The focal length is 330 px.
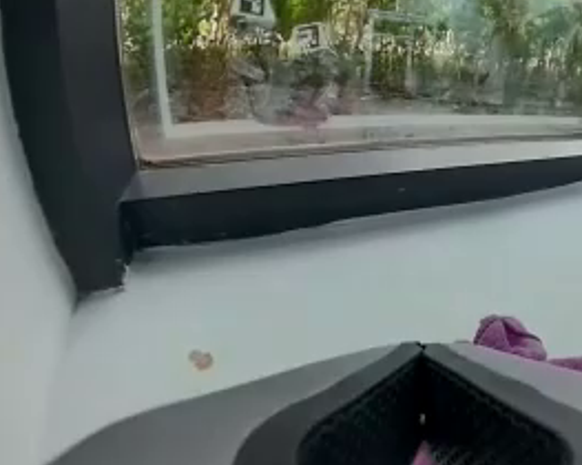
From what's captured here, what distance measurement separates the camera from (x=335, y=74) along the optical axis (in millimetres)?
368

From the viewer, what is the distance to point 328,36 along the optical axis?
345 mm

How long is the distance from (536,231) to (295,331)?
0.28 meters

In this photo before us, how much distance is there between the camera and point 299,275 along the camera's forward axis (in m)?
0.30

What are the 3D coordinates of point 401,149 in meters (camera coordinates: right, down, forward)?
(0.130, -0.100, 0.380)

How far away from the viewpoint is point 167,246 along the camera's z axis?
0.34 m

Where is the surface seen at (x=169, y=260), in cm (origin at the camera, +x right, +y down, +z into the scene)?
(-11.1, 2.6, 32.3)

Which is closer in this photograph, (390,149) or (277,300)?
(277,300)

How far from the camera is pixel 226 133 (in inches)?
15.29

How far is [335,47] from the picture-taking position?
0.35 metres

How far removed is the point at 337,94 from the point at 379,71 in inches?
2.37

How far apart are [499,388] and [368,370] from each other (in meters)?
0.04

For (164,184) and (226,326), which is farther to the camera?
(164,184)

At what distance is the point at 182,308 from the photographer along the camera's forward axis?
275mm

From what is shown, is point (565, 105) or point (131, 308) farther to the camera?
point (565, 105)

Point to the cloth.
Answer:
(534, 348)

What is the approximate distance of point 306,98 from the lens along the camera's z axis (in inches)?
14.98

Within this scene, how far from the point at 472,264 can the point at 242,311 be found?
0.20 meters
